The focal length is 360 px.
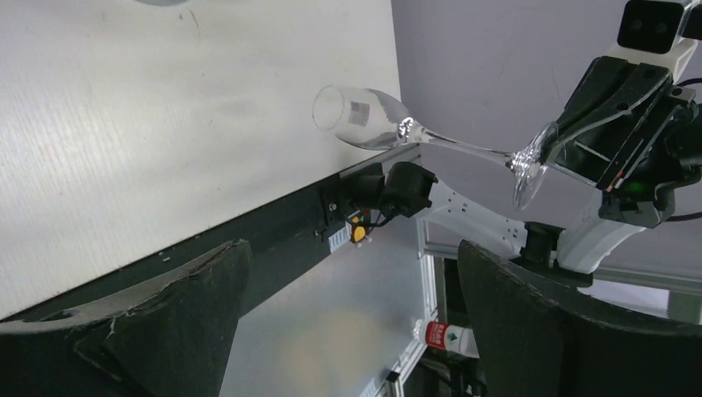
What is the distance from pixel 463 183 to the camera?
2.910 feet

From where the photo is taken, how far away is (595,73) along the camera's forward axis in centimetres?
30.5

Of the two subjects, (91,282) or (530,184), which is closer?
(530,184)

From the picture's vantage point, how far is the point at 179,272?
103 mm

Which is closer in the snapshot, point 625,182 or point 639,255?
point 625,182

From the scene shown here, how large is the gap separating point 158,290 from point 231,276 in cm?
3.9

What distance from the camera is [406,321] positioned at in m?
0.909

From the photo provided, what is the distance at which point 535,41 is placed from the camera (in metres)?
0.708

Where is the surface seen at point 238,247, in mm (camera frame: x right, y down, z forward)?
(-44, 17, 133)

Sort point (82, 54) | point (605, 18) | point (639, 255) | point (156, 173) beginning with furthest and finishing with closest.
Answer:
point (639, 255) > point (605, 18) > point (156, 173) > point (82, 54)

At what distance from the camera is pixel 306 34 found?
1.791ft

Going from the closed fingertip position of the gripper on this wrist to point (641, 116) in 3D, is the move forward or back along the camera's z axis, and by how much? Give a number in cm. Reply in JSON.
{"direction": "forward", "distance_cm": 13.9}

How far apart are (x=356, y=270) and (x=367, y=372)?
0.790 ft

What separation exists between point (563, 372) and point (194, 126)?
0.417 meters

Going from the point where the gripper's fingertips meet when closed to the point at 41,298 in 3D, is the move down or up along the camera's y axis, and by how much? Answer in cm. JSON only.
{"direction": "down", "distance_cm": 6.3}

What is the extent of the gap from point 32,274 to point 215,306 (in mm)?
285

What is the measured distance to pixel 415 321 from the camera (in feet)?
3.139

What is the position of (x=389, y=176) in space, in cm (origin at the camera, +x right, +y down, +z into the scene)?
(5.6, -4.3, 60.4)

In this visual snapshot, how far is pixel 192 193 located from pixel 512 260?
50.0 cm

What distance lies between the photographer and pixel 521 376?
90mm

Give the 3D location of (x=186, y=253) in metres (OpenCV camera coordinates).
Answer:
(-0.192, 0.058, 0.405)

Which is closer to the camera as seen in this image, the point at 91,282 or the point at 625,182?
the point at 91,282

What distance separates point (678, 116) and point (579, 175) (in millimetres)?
123

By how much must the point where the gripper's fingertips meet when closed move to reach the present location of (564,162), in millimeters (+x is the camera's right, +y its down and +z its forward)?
(170, -51, 139)

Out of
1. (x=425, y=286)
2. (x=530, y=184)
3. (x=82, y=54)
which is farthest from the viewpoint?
(x=425, y=286)

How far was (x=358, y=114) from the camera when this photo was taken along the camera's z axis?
0.336 m

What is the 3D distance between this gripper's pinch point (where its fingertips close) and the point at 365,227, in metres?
0.554
